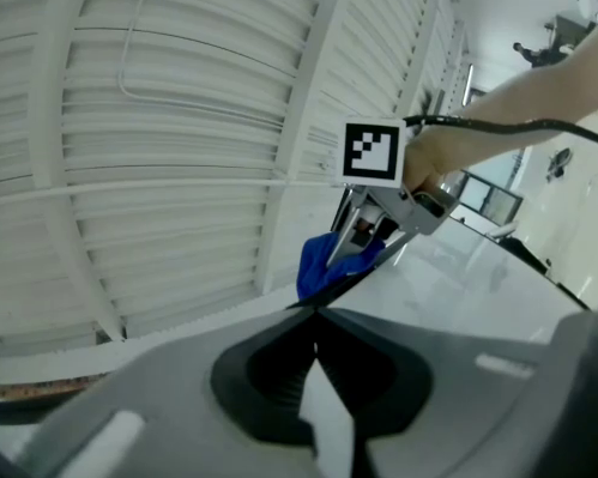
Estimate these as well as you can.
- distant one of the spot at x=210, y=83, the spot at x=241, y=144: the spot at x=241, y=144
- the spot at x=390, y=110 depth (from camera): 174.4 centimeters
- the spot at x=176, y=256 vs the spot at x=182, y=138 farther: the spot at x=176, y=256
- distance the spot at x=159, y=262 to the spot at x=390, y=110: 279.8 centimeters
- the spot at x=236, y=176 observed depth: 117.4 centimeters
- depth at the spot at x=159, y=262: 113.9 centimeters
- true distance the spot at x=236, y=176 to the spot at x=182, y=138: 42.7 centimeters
